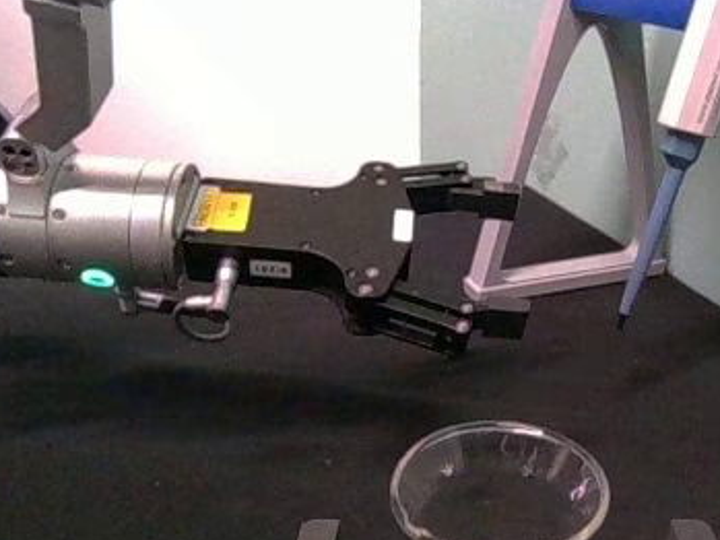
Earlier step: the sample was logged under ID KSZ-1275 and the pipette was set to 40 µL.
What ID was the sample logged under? KSZ-1275
Tell me how far into the scene the point at (494,501) sits, measured from the camera. Tell me briefly. About 7.3 inches from the camera.
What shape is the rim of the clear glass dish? The rim of the glass dish is round.
Which is nearer to us in this shot, the spot at (326,87) or the spot at (50,503)? Tell me briefly. Should be the spot at (50,503).
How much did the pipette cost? Can't tell from the photo.
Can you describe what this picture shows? A silver robot arm with a black two-fingered gripper reaches over a dark surface, with a clear glass dish in front and a pipette hanging from a stand on the right.
